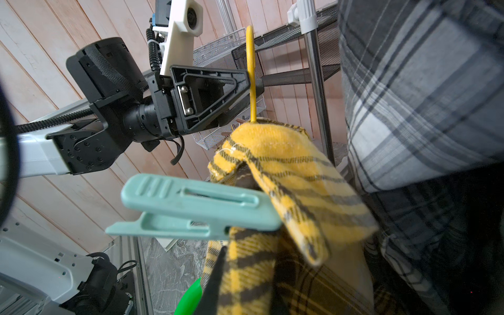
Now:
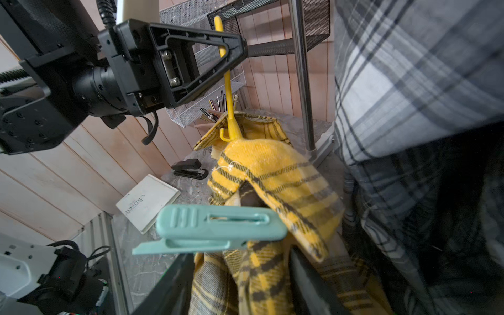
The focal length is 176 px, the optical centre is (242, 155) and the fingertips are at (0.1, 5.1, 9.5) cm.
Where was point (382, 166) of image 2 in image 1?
[394, 197]
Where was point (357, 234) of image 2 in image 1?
[380, 263]
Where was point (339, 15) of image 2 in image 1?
[345, 73]
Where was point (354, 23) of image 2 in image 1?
[356, 82]
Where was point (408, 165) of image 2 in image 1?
[420, 197]
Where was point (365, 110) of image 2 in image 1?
[371, 150]
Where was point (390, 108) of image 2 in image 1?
[391, 150]
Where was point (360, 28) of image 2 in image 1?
[361, 86]
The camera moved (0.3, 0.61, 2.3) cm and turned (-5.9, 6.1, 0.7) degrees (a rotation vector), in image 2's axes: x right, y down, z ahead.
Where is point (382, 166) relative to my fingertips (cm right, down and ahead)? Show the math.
In image 1: (394, 197)
Lens distortion: small
Without the rotation = (394, 197) rotated by (5.9, -6.1, -0.7) degrees = (362, 174)
Disparity in x = 362 − 382 = -20 px
Pixels from centre = 362 − 242 = 120 px
Depth = (focal length × move right − pixels from centre × move ahead) / disparity = (176 × 0.3 − 120 × 2.3) / (-20) = (52.8 − 276) / (-20) = -223.2 / (-20) = 11.2 cm
Right of the camera = (x − centre x) × depth / focal length = (382 − 242) × 11.2 / 176 = 8.9 cm
Down from the camera = (y − centre y) × depth / focal length = (166 − 155) × 11.2 / 176 = 0.7 cm
Offset = (right, down, depth) − fingertips = (8.9, 0.7, 11.2) − (0.1, 5.1, 9.5) = (8.8, -4.4, 1.7) cm
Would the fingertips close on that exact spot? no
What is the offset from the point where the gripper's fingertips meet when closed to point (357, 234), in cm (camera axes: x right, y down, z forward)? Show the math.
In image 1: (380, 263)
Lens distortion: small
Without the rotation = (380, 263) rotated by (5.9, -6.1, -0.7) degrees = (347, 232)
Disparity in x = 347 − 357 = -10 px
Pixels from centre = 347 − 242 = 105 px
Depth = (focal length × move right − pixels from centre × move ahead) / disparity = (176 × 0.3 − 105 × 2.3) / (-10) = (52.8 − 241.5) / (-10) = -188.7 / (-10) = 18.9 cm
Right of the camera ≈ 12.5 cm
Down from the camera ≈ 7.8 cm
Offset = (right, down, depth) − fingertips = (12.5, 7.8, 18.9) − (0.1, 5.1, 9.5) = (12.4, 2.7, 9.4) cm
Would the fingertips close on that exact spot? no
